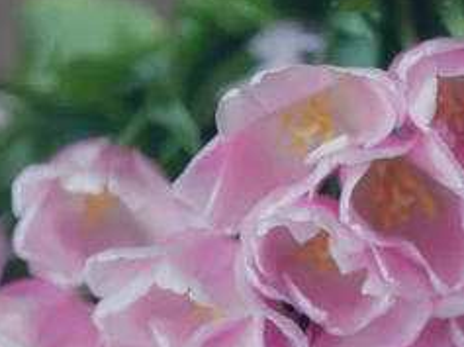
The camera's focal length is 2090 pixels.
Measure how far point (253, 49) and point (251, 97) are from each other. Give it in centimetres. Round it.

About 7 centimetres

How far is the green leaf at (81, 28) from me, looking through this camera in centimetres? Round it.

About 85 centimetres

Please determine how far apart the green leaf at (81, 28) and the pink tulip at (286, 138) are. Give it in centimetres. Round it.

About 16 centimetres

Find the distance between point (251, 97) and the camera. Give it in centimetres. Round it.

About 70 centimetres

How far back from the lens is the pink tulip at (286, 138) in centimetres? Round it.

About 73 centimetres

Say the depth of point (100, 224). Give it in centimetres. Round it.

About 77 centimetres

